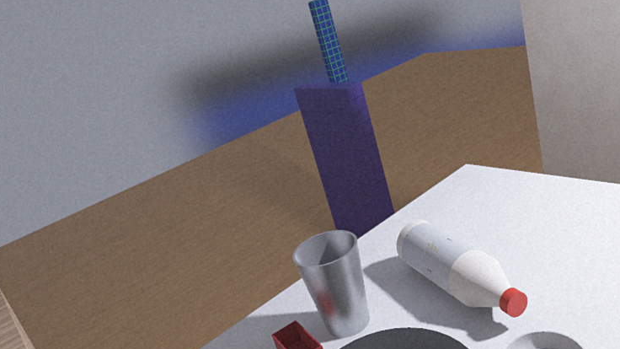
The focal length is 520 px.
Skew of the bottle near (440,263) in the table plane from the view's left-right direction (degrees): 68
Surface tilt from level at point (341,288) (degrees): 84
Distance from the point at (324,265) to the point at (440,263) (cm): 15.1
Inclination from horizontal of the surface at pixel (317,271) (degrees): 84
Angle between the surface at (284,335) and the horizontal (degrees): 90
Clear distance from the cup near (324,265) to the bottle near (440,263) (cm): 8.0
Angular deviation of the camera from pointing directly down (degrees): 70
